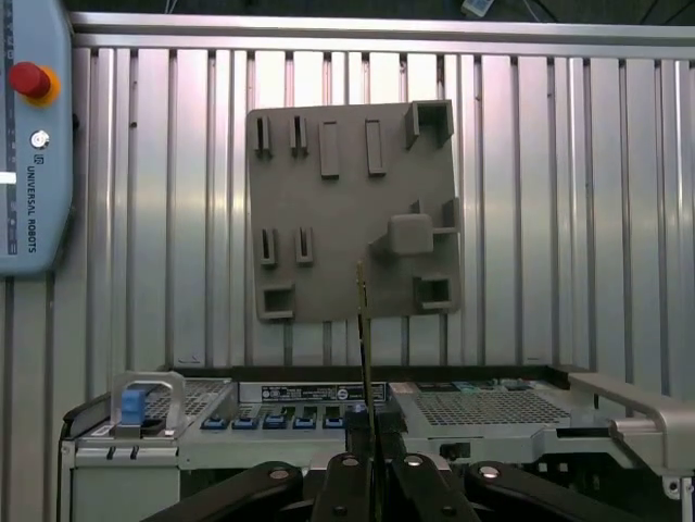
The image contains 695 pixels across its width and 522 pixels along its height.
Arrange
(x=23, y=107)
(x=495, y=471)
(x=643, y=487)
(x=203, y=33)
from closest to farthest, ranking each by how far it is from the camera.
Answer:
(x=495, y=471), (x=643, y=487), (x=23, y=107), (x=203, y=33)

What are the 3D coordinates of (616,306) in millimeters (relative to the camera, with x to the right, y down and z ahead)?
(285, 41, 449)

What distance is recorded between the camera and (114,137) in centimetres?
43.9

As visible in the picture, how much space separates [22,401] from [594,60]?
2.256 ft

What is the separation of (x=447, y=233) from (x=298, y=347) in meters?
0.185

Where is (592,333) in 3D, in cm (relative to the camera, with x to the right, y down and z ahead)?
(25.8, 6.9, 44.7)

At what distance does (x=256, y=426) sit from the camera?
0.291m

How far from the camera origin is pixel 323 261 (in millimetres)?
432

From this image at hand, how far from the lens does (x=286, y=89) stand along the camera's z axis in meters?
0.447

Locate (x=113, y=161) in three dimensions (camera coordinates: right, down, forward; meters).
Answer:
(-0.238, -0.108, 0.437)

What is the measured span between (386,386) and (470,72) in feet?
1.106

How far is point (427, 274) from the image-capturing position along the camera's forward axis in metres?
0.436

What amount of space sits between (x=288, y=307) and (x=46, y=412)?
265 mm

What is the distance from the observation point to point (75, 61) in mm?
434

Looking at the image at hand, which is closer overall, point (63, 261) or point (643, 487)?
point (643, 487)

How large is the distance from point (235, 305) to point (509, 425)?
27.4 cm

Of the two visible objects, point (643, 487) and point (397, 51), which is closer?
point (643, 487)

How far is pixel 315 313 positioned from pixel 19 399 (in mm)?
304

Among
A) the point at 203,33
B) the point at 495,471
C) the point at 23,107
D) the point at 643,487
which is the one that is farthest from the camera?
the point at 203,33

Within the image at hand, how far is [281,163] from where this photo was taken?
43.3 cm

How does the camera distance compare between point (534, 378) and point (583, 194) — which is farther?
point (583, 194)

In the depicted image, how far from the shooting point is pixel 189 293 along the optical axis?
433mm

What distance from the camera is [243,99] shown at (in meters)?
0.443
